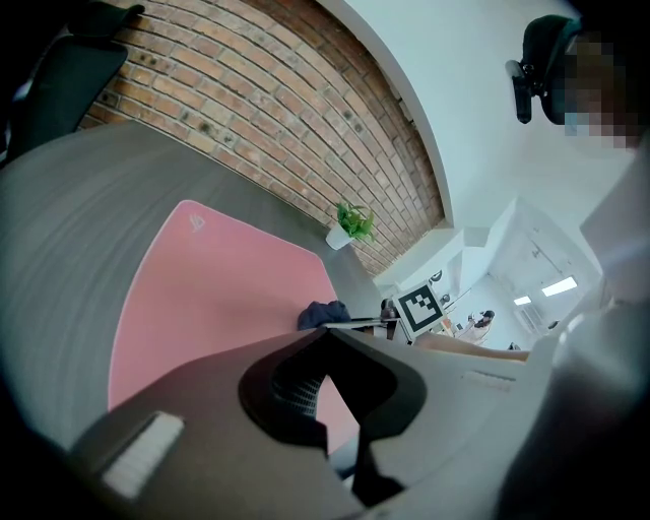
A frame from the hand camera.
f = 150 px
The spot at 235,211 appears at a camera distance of 0.344m.
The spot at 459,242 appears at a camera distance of 1.121m.
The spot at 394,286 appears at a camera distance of 1.154m.
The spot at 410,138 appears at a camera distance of 0.595m.
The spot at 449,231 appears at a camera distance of 1.080m.
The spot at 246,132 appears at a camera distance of 0.415m.
